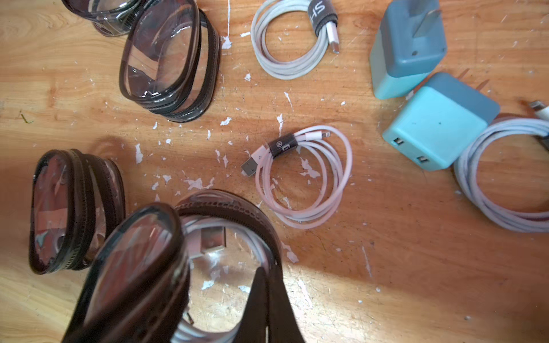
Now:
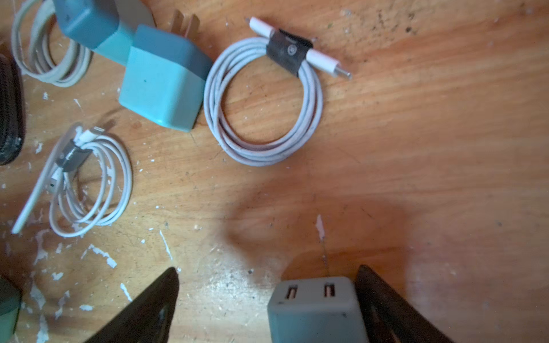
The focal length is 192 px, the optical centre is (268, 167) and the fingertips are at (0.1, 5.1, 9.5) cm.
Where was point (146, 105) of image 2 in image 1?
[434, 144]
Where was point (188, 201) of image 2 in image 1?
[405, 231]
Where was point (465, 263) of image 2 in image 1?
out of view
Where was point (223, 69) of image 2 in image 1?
[491, 132]
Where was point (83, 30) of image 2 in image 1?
[414, 65]
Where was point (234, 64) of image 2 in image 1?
[500, 131]
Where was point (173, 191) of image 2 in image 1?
[389, 215]
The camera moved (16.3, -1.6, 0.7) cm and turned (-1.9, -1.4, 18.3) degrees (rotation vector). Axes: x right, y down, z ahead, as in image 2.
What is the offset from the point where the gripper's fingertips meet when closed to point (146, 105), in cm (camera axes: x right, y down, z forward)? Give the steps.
Match in image 1: (434, 144)
Lens distortion: small
Without the rotation = (434, 144) rotated by (1.9, 1.4, -18.3) degrees = (427, 84)
Parallax in x = 427 - 146 = 281 px
Pixels from centre = 427 - 268 = 159 px
Depth = (focal length * move right - pixels from centre * move ahead) / parallax = (192 * 16.3 - 159 * 0.7) / 281 = (3129.6 - 111.3) / 281 = 3018.3 / 281 = 10.7 cm
Right of the camera ~ -6.8 cm
Down from the camera ~ -3.2 cm
Offset = (right, down, depth) - fingertips = (-6.8, -3.2, 10.7) - (0.1, 5.1, 9.5) = (-6.9, -8.3, 1.2) cm
If I closed now, would that point be between the fingertips? no
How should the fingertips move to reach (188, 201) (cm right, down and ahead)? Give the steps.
Match in image 1: (405, 231)
Lens distortion: small
Without the rotation = (405, 231) rotated by (1.9, 1.4, -18.3) degrees = (424, 178)
Parallax in x = 424 - 188 = 236 px
Pixels from centre = 424 - 268 = 156 px
Depth = (focal length * move right - pixels from centre * move ahead) / parallax = (192 * 16.3 - 156 * 0.7) / 236 = (3129.6 - 109.2) / 236 = 3020.4 / 236 = 12.8 cm
Right of the camera ~ -5.3 cm
Down from the camera ~ 2.1 cm
Offset = (right, down, depth) - fingertips = (-5.3, 2.1, 12.8) - (0.1, 5.1, 9.5) = (-5.4, -3.0, 3.3) cm
If I closed now, would that point be between the fingertips? no
